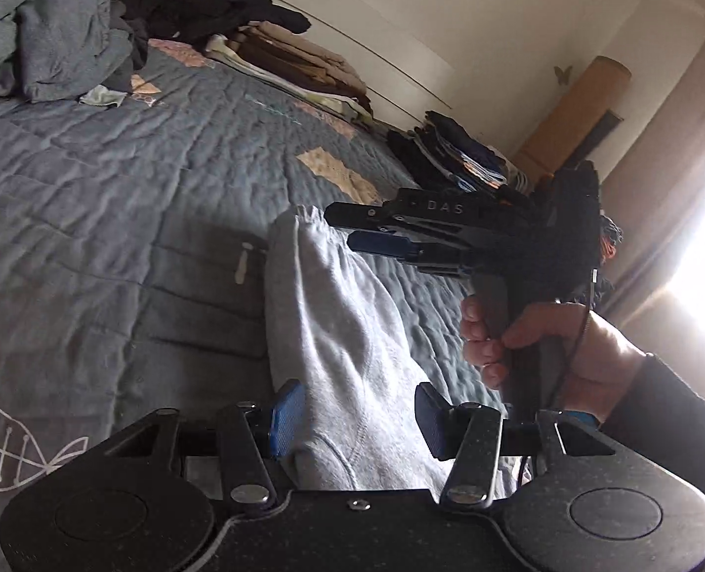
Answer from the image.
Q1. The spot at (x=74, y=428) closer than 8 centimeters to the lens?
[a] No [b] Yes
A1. [a]

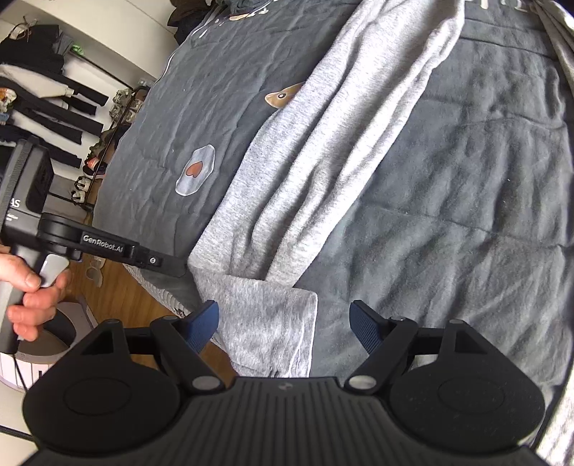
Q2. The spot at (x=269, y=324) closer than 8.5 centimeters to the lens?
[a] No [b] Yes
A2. [a]

